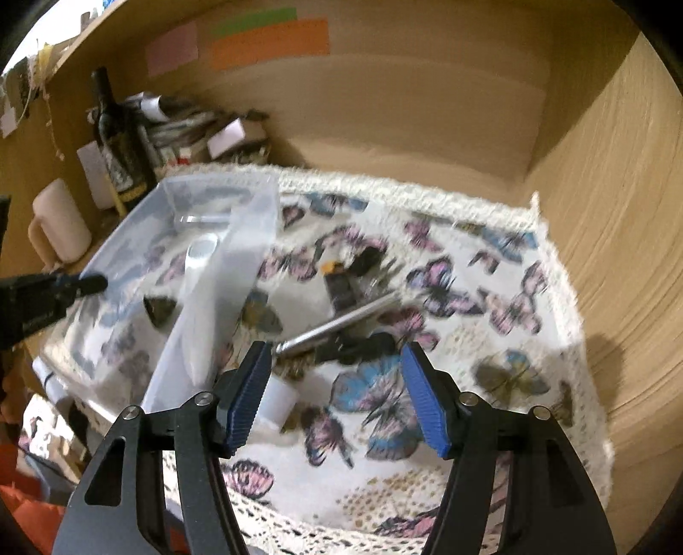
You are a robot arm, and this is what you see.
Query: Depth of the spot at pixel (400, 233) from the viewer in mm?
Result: 293 millimeters
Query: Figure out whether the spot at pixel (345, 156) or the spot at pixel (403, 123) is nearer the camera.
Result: the spot at pixel (403, 123)
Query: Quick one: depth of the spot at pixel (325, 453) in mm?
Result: 150 millimeters
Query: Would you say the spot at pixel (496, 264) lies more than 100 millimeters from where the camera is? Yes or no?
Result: yes
